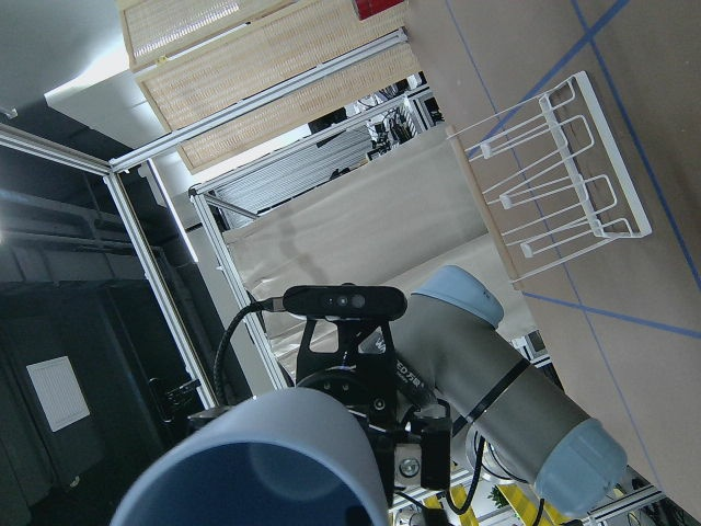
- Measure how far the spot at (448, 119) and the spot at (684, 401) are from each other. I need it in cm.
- Looks like 87.9 cm.
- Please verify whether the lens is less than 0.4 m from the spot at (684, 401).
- No
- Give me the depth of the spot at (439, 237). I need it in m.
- Roughly 1.740 m from the viewpoint.
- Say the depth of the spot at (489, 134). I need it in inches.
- 42.6 in or so.
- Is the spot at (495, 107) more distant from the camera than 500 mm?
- Yes
